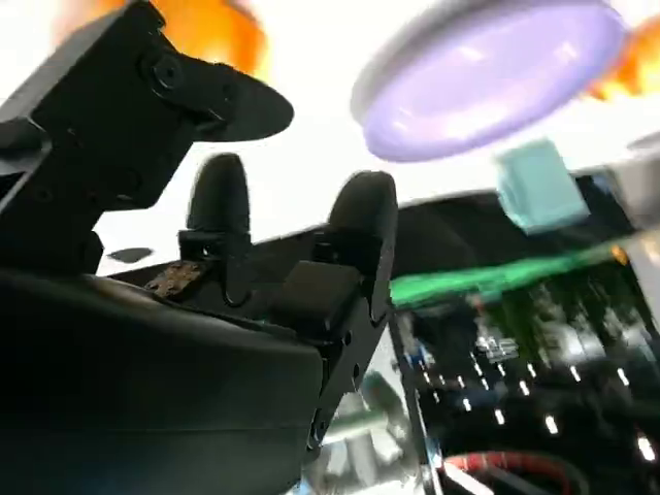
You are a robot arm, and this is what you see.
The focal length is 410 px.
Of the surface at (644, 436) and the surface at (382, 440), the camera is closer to the surface at (382, 440).
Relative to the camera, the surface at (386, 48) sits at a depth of 25.8 cm.
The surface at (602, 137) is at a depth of 54.9 cm.
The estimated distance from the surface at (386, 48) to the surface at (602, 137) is 44.6 cm.
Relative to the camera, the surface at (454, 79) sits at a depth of 30.9 cm.
